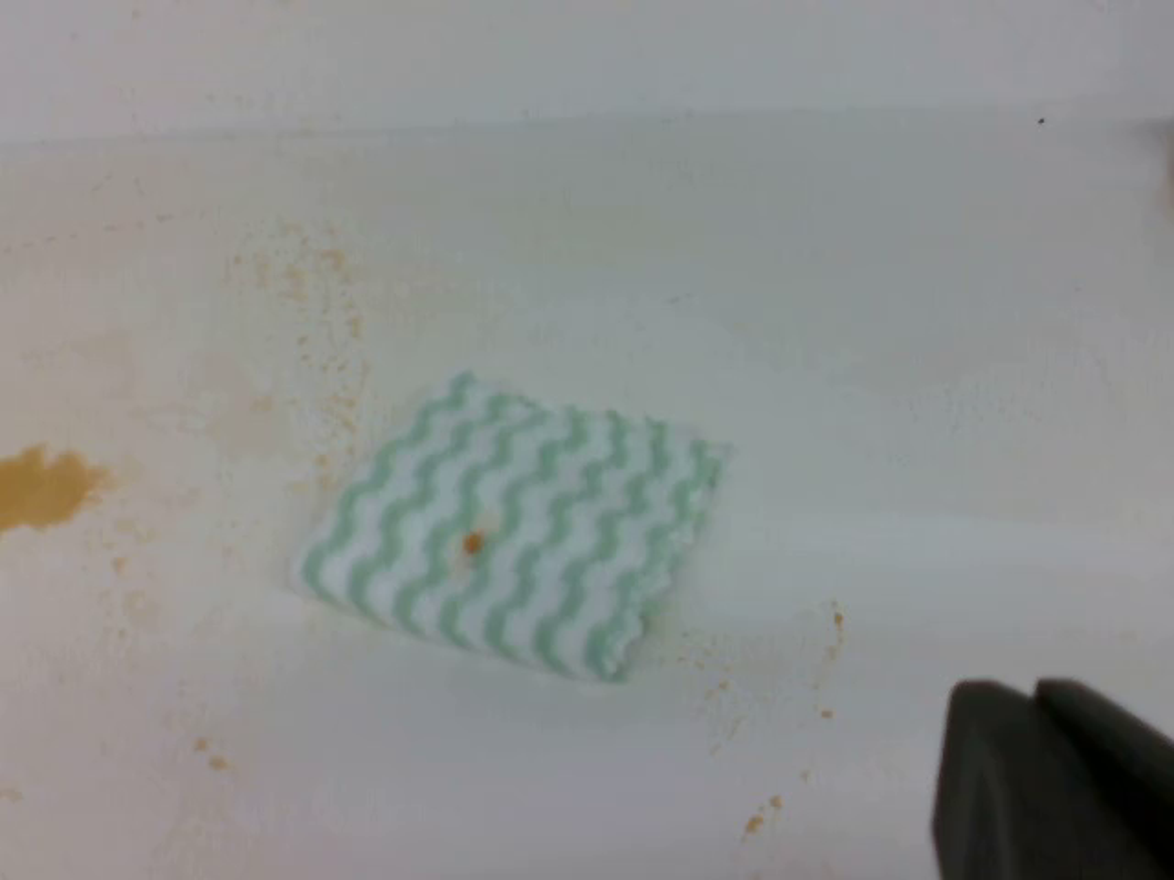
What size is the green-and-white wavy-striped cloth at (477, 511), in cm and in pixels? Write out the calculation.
Actual size ≈ 10.3 cm
Edges: (354, 479), (675, 564)
Apparent size = √((675 - 354)² + (564 - 479)²) = 332 px
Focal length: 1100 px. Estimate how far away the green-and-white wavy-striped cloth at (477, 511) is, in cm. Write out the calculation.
Depth = focal length × actual size / apparent size = 1100 × 10.3 / 332 = 34.1 cm
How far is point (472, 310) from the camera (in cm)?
42.0
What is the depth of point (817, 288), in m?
0.423
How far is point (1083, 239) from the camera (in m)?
0.441
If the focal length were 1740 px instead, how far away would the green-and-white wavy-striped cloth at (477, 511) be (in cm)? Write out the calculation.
Depth = focal length × actual size / apparent size = 1740 × 10.3 / 332 = 54.0 cm
